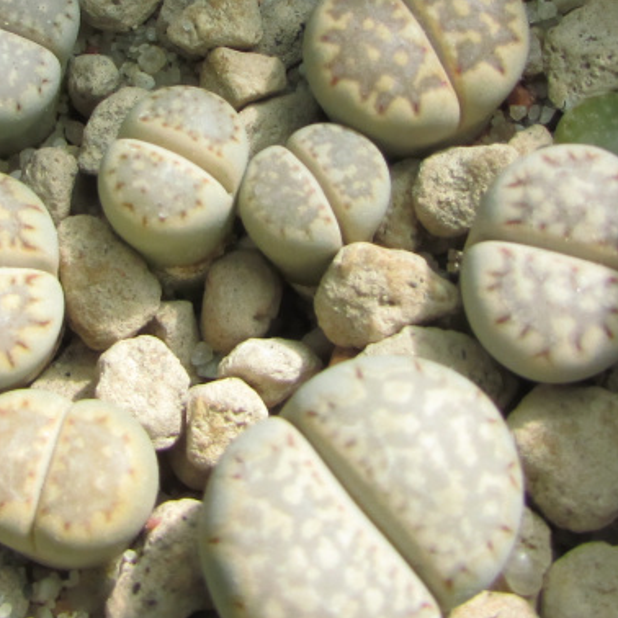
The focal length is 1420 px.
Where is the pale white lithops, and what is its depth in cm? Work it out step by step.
Position in the image: (561, 264)
Opposite edges: (535, 380), (587, 146)
Apparent span = sqrt((587 - 535)**2 + (380 - 146)**2) = 240 px
Real span ~ 1.9 cm
Depth = focal length * real span / apparent span = 1420 * 1.9 / 240 = 11.2 cm
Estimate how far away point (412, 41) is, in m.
0.120
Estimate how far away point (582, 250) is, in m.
0.113
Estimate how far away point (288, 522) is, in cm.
10.2
